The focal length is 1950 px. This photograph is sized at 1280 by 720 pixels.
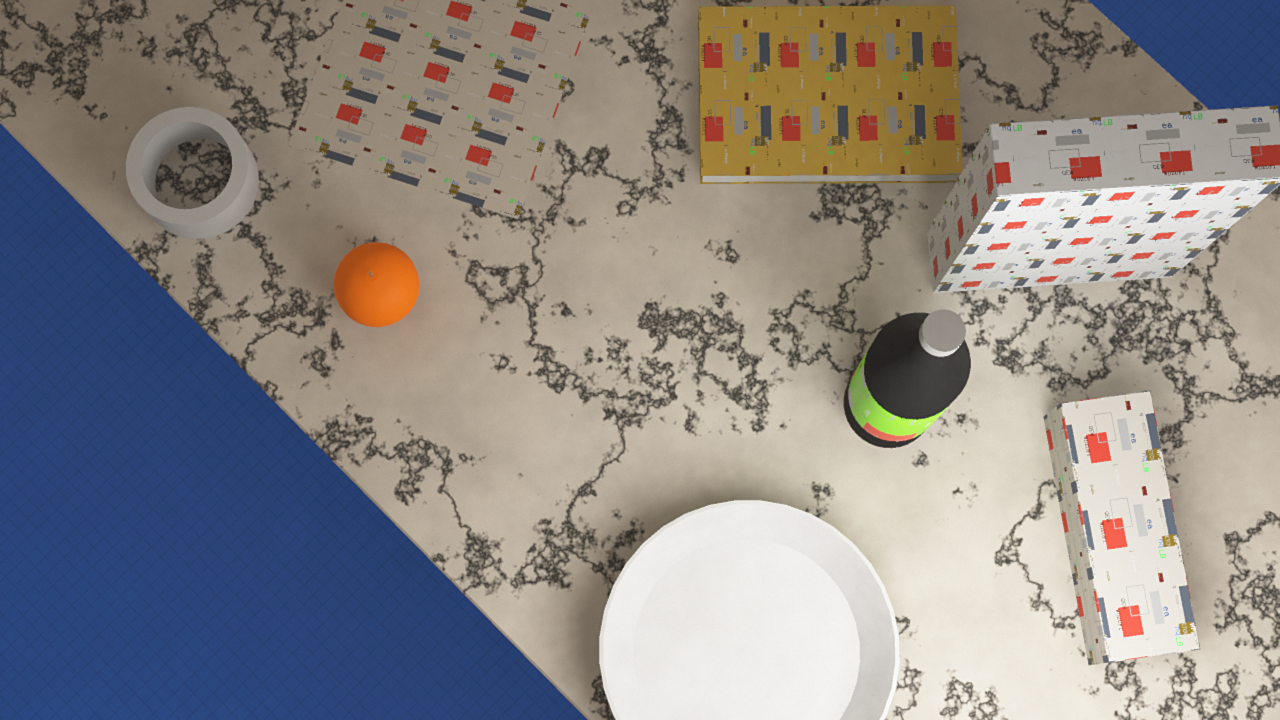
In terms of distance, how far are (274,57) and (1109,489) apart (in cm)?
79.7

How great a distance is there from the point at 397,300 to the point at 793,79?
1.272 feet

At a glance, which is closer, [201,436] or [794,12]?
[794,12]

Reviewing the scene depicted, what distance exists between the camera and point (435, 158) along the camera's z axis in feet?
5.501

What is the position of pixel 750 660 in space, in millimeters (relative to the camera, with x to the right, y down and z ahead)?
(90, 246, 1593)

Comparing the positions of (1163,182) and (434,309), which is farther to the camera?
(434,309)

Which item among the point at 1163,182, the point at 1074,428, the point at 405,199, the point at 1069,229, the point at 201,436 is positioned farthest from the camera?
the point at 201,436

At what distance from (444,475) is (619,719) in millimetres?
253

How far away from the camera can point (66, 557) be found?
2.314 meters

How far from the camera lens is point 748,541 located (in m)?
1.611

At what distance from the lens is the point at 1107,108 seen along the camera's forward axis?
5.534 feet

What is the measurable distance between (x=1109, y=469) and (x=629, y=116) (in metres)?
0.503

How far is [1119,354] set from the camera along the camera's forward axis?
5.399 ft

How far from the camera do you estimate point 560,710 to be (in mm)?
2281

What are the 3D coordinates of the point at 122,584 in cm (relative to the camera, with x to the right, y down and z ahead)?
(-61.4, 26.6, 230.8)

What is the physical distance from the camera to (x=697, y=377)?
164.1 cm

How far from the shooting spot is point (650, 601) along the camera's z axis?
5.254 feet
